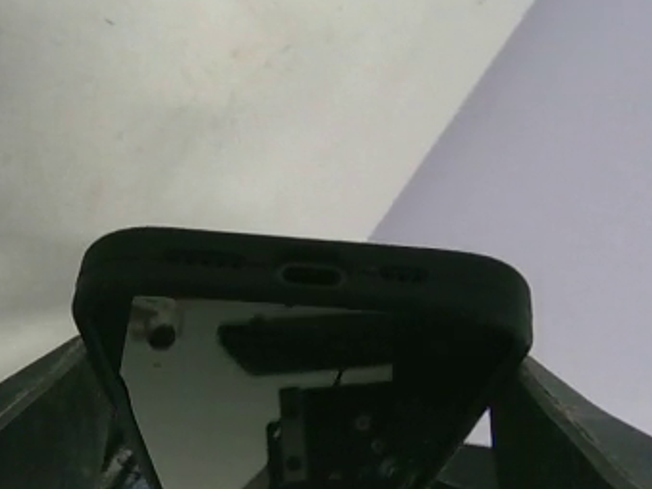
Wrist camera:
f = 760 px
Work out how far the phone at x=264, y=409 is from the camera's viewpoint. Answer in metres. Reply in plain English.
The distance from the camera to the phone at x=264, y=409 is 0.162 metres.
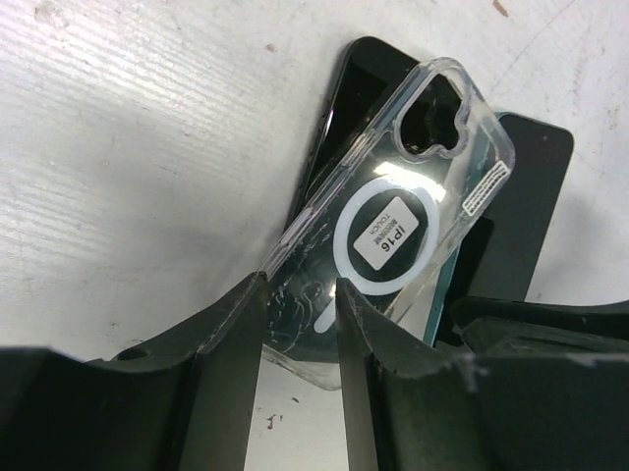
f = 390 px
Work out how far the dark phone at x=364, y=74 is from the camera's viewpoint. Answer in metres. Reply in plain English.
The distance from the camera to the dark phone at x=364, y=74 is 0.163 metres.
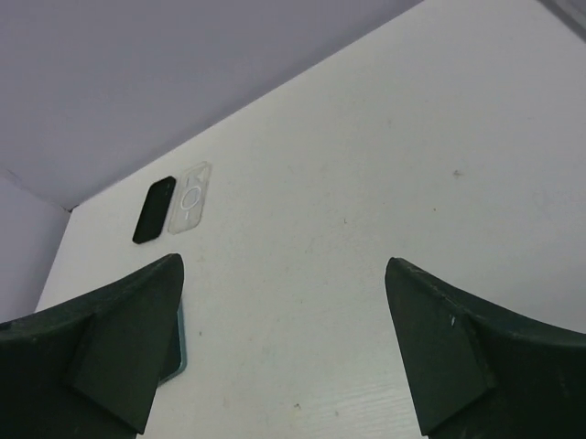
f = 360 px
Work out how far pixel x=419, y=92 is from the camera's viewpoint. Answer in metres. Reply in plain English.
The distance from the camera to pixel x=419, y=92 is 0.506 metres.
